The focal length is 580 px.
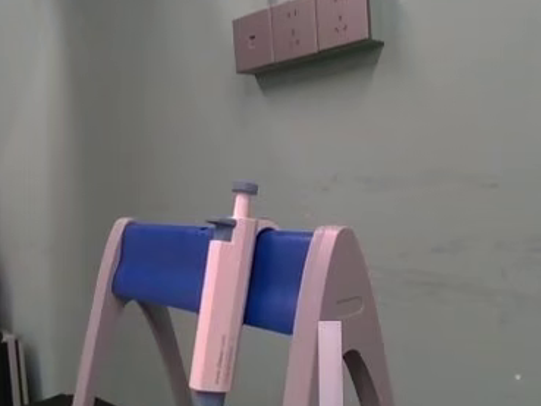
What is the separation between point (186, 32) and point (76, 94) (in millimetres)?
426

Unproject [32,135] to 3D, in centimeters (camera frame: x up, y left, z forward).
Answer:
(17.7, 62.3, 154.8)

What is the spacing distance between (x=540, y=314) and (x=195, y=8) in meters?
0.761

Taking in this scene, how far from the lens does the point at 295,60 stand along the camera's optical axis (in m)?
0.853

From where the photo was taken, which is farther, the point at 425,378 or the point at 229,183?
the point at 229,183

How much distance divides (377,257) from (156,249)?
0.380 metres

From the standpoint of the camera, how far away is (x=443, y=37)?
28.08 inches

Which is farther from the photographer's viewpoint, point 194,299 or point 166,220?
point 166,220

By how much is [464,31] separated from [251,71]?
0.344 metres

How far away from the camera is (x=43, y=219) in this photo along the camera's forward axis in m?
1.540

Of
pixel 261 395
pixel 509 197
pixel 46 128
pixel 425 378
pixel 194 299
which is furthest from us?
pixel 46 128

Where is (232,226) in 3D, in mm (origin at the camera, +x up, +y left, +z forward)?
(-16, 26, 396)

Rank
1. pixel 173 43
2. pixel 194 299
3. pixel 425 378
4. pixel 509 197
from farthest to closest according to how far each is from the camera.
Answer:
pixel 173 43 > pixel 425 378 > pixel 509 197 > pixel 194 299

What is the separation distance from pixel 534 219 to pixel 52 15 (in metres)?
1.235

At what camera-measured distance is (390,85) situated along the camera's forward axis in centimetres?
77.0

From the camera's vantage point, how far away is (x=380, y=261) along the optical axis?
79.6 centimetres

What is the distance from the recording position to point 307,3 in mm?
818

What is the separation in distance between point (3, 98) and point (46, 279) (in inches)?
21.03

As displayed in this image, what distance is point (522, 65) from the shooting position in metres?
0.646

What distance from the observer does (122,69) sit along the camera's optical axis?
122.4cm

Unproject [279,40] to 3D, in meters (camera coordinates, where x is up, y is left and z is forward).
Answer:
(0.239, -0.014, 0.859)

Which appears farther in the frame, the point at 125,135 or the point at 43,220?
the point at 43,220

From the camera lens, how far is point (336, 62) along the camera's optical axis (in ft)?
2.728
